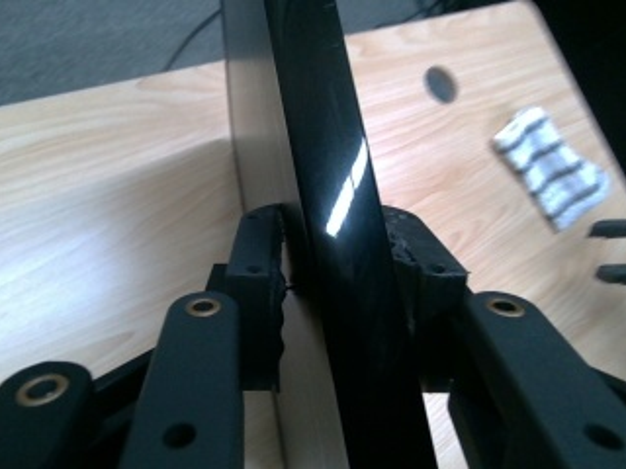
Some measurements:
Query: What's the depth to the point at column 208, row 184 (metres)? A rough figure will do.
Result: About 0.36 m
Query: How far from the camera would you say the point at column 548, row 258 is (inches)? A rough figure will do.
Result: About 21 in
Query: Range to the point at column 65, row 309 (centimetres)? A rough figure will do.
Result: About 29 cm
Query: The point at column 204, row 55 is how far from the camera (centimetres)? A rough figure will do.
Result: About 110 cm
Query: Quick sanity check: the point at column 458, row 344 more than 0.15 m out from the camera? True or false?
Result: False
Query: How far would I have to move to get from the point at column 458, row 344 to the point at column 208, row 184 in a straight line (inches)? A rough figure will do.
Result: About 12 in
